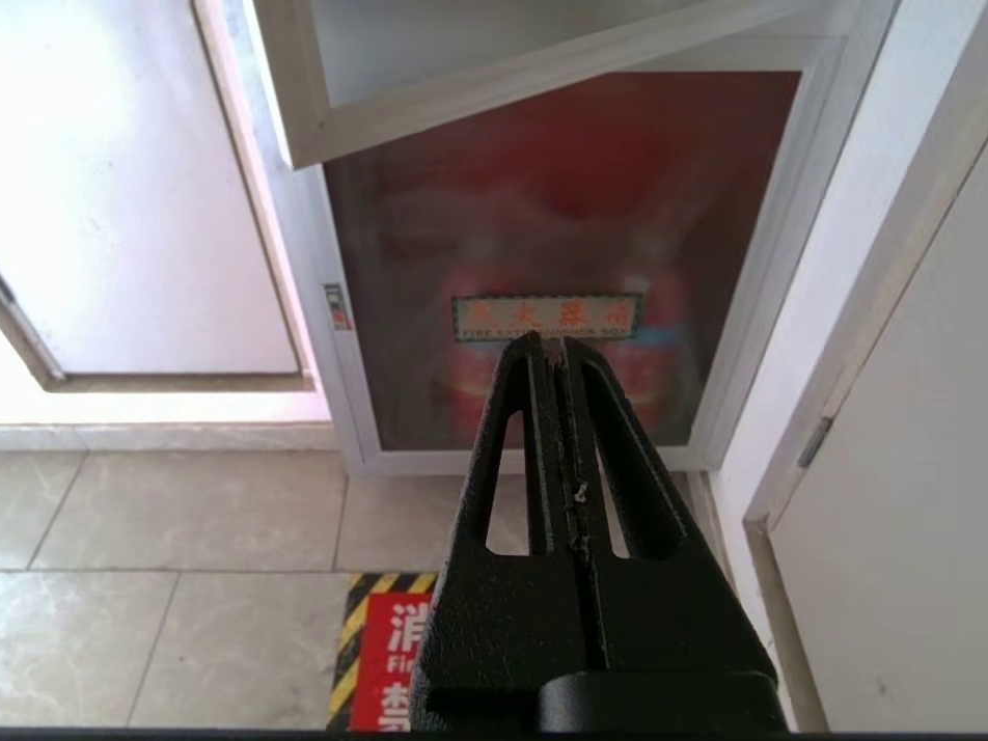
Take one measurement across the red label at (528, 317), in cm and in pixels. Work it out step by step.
True span ≈ 28.3 cm
Opposite edges: (453, 319), (640, 315)
Span in pixels = sqrt((640 - 453)^2 + (319 - 315)^2) = 187 px
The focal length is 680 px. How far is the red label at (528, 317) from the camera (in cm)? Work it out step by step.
Distance = focal length * true span / span in pixels = 680 * 28.3 / 187 = 102.9 cm
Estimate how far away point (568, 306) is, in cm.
100.7
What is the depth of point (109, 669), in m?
1.187
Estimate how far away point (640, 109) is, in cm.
79.0
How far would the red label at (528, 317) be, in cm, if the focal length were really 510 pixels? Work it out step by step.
Distance = focal length * true span / span in pixels = 510 * 28.3 / 187 = 77.2 cm
